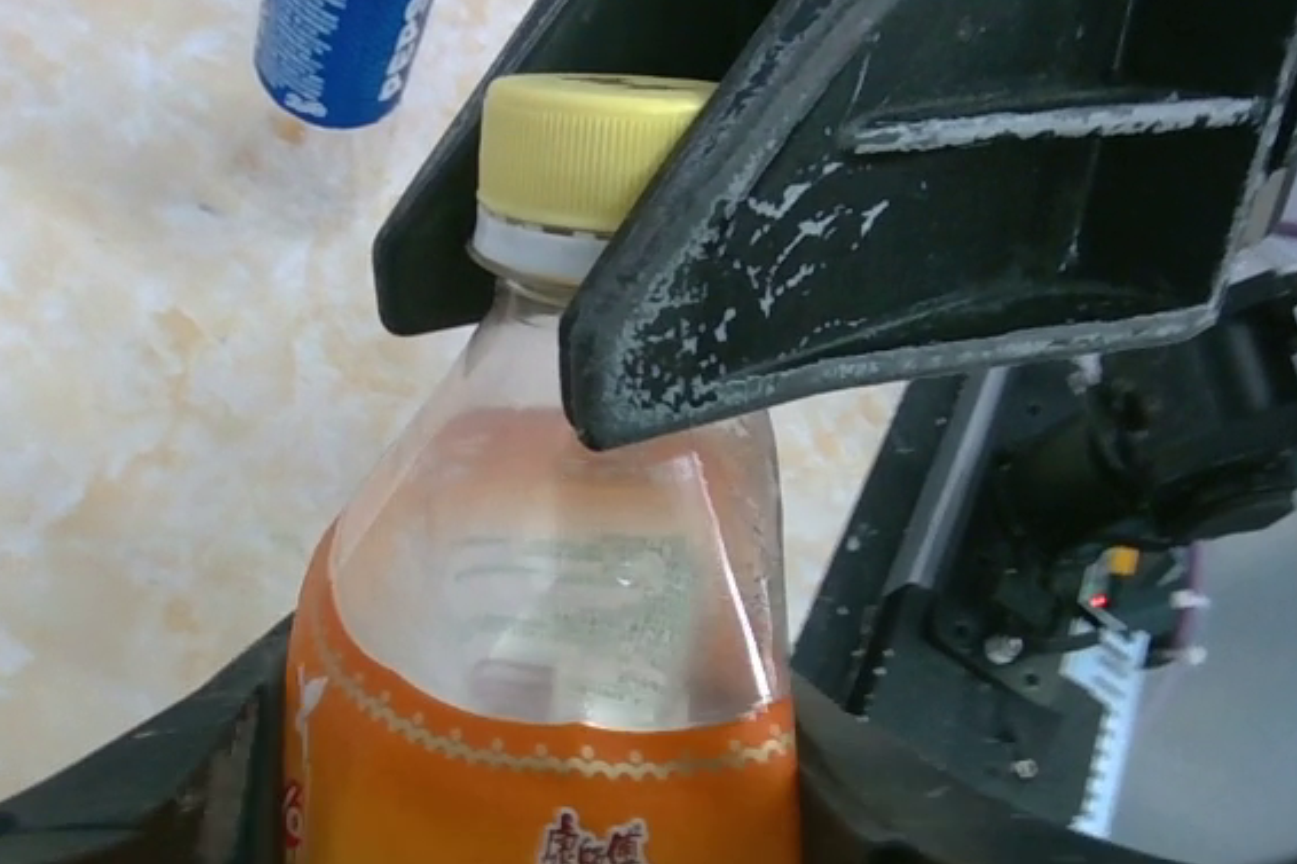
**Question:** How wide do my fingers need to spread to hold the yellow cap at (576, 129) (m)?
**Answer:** about 0.018 m

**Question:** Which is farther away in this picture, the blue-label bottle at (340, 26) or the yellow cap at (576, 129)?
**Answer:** the blue-label bottle

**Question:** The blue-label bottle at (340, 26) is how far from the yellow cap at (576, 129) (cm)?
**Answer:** about 26.1 cm

